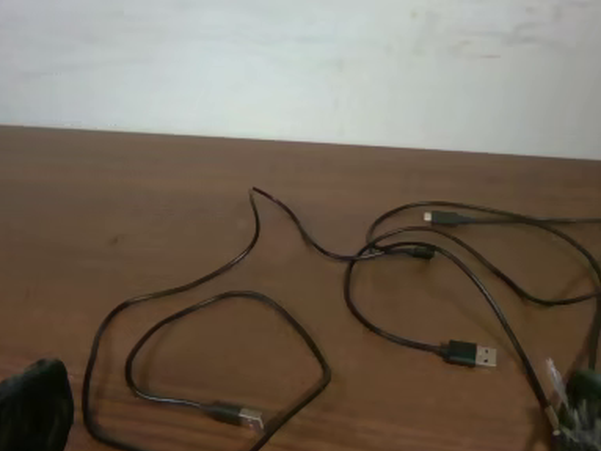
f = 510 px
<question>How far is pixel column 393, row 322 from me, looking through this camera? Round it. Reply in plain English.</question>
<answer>Pixel column 393, row 322 lies at roughly 36 centimeters from the camera.</answer>
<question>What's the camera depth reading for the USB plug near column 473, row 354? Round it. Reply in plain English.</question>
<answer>The range from the camera to the USB plug near column 473, row 354 is 33 centimeters.</answer>
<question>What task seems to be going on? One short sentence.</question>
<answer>A gripper seems to be handling or sorting out tangled cords on a table.</answer>
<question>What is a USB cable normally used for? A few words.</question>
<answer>Charging devices or transferring data</answer>
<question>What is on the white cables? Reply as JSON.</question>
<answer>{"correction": "The cables are black, not white", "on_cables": "connectors at their ends"}</answer>
